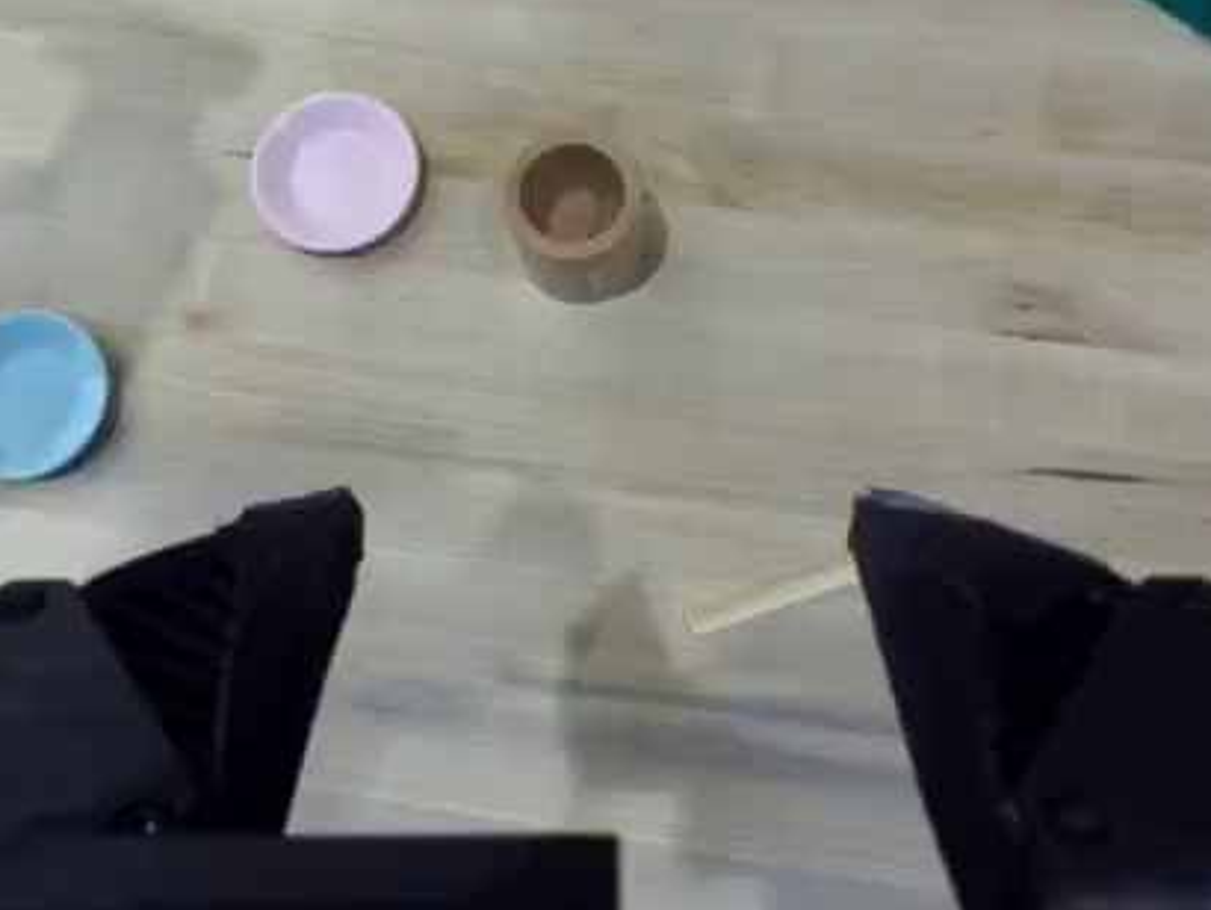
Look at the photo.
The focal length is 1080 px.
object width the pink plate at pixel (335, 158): 0.080 m
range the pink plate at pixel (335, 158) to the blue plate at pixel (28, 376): 0.174 m
